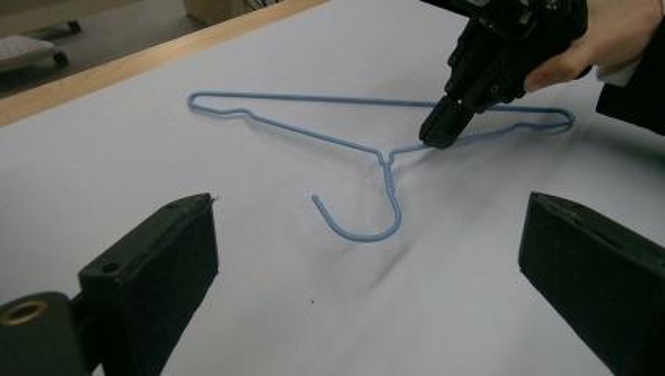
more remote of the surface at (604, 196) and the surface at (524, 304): surface at (604, 196)
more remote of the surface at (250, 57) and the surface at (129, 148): surface at (250, 57)
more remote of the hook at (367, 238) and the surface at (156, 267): hook at (367, 238)
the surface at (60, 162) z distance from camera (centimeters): 29.2
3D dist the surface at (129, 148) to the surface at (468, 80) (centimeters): 29.7
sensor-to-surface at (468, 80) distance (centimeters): 26.9
